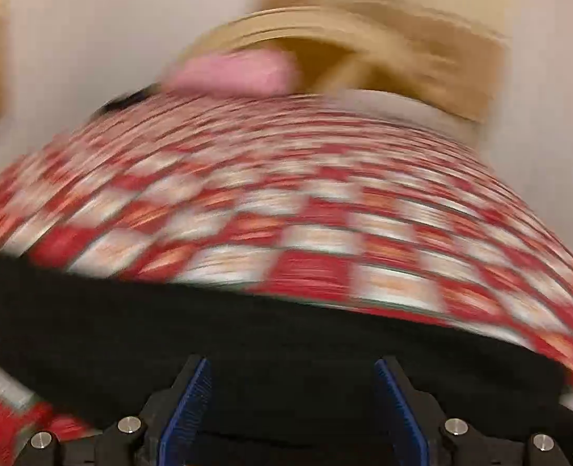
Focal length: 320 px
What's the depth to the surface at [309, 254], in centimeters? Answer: Roughly 38.9 cm.
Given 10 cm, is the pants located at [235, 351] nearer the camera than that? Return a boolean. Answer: False
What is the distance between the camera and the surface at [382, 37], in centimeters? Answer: Somewhere near 149.2 cm.
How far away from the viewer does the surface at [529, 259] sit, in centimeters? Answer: That's 47.6 cm.
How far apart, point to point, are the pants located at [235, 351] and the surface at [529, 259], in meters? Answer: Roughly 0.551 m in a straight line.
